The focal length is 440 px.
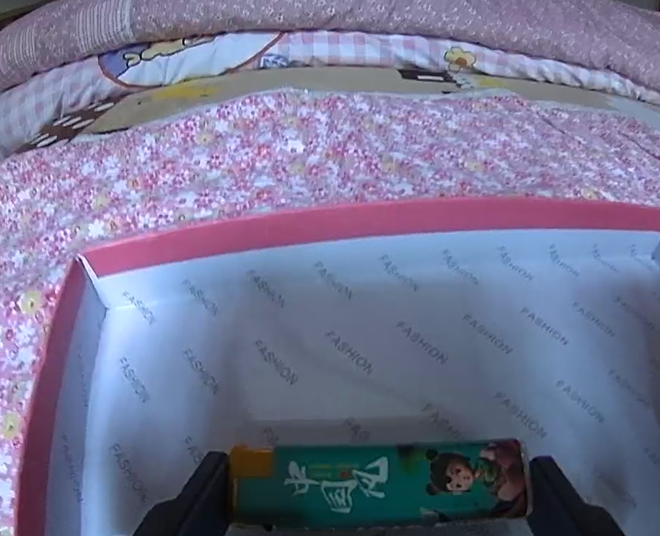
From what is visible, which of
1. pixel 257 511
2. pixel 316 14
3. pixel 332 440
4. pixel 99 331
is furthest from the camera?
pixel 316 14

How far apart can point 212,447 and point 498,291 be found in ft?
0.417

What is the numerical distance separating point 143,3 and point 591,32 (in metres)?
0.691

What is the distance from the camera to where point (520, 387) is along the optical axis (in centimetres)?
14.3

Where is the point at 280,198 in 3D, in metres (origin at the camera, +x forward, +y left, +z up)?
(0.252, 0.028, 0.040)

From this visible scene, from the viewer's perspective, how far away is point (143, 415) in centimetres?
13.8

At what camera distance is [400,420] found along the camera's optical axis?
136 millimetres

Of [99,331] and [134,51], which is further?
[134,51]

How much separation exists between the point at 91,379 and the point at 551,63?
74.7 cm

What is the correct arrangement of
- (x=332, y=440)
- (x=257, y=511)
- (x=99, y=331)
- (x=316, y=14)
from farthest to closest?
(x=316, y=14) → (x=99, y=331) → (x=332, y=440) → (x=257, y=511)

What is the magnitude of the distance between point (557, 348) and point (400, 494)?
0.097 metres

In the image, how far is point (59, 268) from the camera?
188 millimetres

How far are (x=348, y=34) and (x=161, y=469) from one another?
2.023 ft

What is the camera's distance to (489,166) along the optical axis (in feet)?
1.016

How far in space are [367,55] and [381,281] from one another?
0.527 metres

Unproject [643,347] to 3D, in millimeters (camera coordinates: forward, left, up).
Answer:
(154, -135, -29)

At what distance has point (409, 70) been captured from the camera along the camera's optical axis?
0.606 meters

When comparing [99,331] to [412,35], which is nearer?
[99,331]

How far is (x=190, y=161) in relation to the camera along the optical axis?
0.977 ft

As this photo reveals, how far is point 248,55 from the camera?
581mm

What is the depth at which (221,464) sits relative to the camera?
0.335 feet

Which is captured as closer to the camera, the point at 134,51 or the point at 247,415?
the point at 247,415

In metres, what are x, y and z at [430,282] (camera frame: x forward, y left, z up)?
(0.178, -0.041, -0.006)
